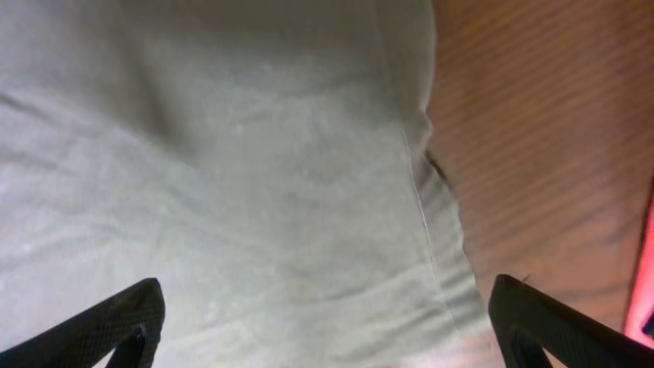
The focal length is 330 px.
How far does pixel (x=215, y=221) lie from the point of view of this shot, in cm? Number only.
14
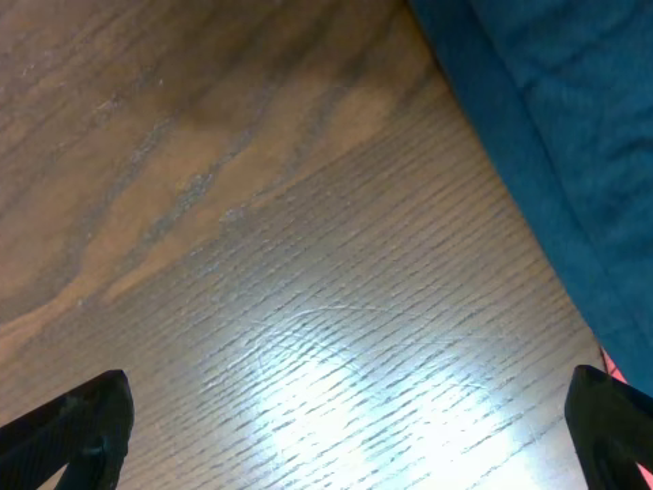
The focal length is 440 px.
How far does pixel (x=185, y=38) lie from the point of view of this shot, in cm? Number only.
17
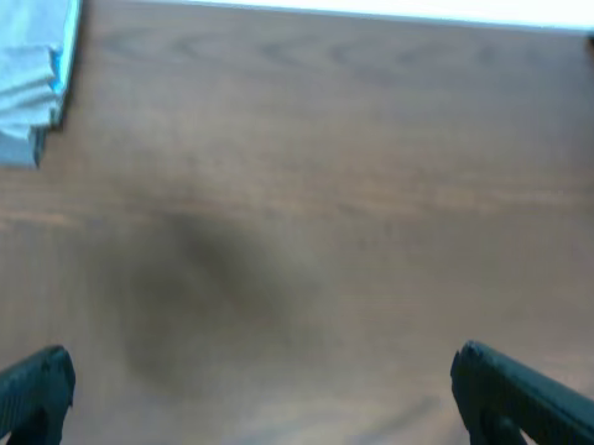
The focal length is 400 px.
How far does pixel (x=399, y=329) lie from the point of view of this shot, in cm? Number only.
37
